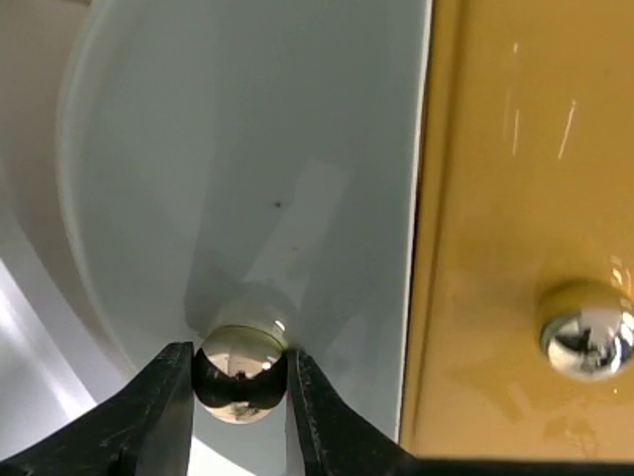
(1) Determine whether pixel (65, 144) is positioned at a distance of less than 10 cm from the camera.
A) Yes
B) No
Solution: B
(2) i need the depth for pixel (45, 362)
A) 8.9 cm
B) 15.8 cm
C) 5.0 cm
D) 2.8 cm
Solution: B
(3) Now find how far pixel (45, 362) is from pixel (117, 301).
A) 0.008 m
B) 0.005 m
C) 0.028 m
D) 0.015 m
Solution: C
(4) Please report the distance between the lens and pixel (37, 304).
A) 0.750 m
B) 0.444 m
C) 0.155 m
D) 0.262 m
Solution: C
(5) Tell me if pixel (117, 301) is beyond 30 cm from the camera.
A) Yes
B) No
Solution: B
